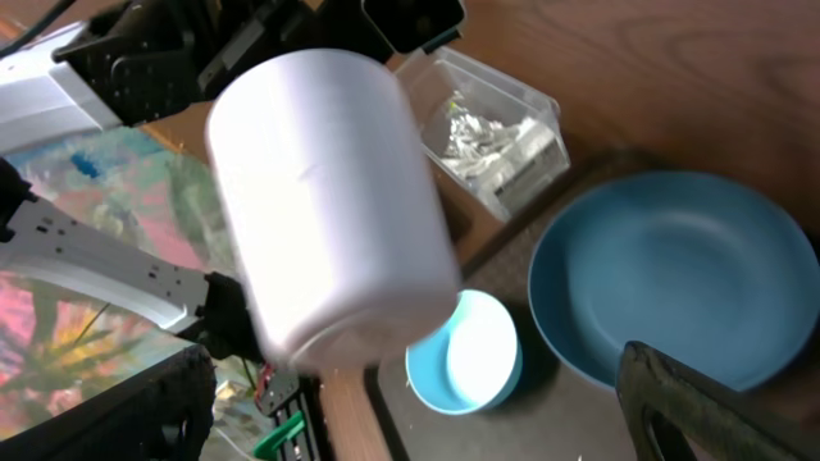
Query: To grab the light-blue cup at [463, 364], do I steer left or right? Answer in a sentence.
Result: The side of the gripper that the light-blue cup at [463, 364] is on is the right.
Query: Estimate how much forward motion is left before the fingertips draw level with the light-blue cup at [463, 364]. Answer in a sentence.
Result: For the fingertips to be even with the light-blue cup at [463, 364], the arm must advance 269 millimeters.
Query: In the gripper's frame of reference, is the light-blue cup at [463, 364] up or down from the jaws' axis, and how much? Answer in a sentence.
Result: For the arm to point straight at the light-blue cup at [463, 364], its up/down shift in the end effector's frame is 242 millimeters down.
